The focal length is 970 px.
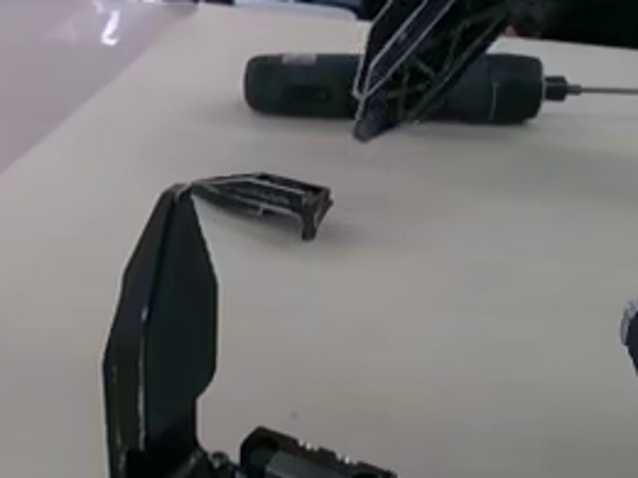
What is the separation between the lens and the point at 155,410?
0.190 m

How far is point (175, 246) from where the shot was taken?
17.8 cm

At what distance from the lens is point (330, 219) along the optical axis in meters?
0.464

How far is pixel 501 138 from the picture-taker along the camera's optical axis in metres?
0.565

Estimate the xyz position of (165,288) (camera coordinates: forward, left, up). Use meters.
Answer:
(0.180, 0.029, -0.009)

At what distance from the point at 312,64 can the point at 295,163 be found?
0.084 m

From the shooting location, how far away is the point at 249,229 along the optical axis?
1.475ft

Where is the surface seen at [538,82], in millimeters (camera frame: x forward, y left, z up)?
(579, -126, 91)

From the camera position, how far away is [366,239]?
1.468ft

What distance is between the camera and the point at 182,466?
0.690ft

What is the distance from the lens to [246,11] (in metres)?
0.776

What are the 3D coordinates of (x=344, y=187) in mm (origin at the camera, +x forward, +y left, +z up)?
(496, -12, 26)

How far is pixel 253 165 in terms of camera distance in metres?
0.516
